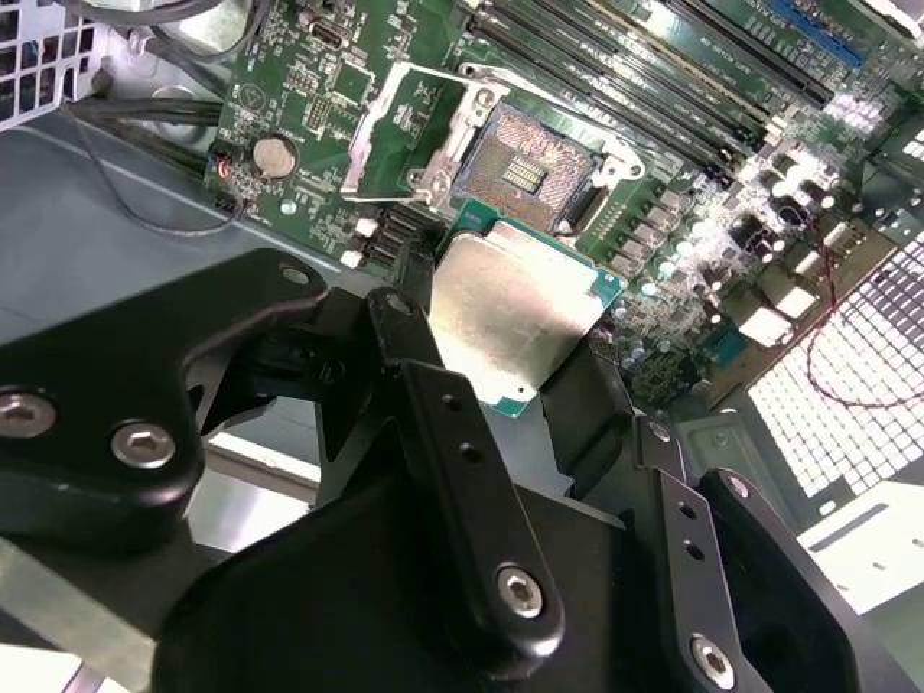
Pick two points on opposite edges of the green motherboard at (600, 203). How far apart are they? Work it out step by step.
Real size ≈ 31.1 cm
Edge pixels: (250, 203), (859, 203)
Size in pixels = 859 − 250 = 609 px
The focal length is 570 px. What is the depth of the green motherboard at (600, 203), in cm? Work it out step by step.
Distance from the camera = focal length × real size / size in pixels = 570 × 31.1 / 609 = 29.1 cm
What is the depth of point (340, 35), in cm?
24.1
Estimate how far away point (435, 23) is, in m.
0.25
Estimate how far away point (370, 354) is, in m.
0.10
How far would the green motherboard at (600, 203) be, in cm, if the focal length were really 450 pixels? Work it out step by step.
Distance from the camera = focal length × real size / size in pixels = 450 × 31.1 / 609 = 23.0 cm
